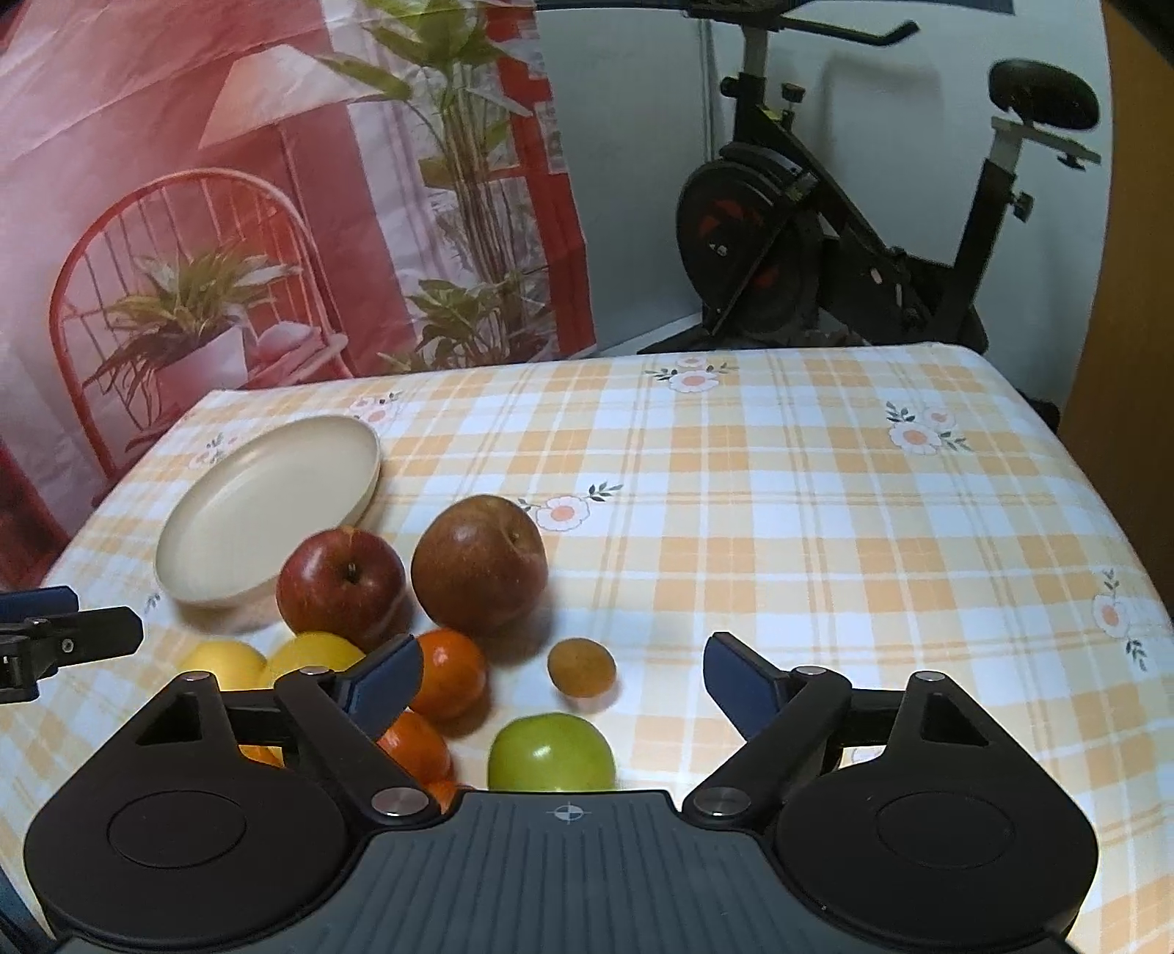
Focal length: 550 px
Which one is more distant from the lens: the red apple seen at <342, 584> or the green apple seen at <551, 753>? red apple
I want to know how far the beige plate is from the camera. (Unit: centimetres) 37.6
What's the actual width across the small brown fruit in centimetres? 2.9
Estimate depth: the brownish apple seen at <481, 562>. (Unit: centimetres) 23.1
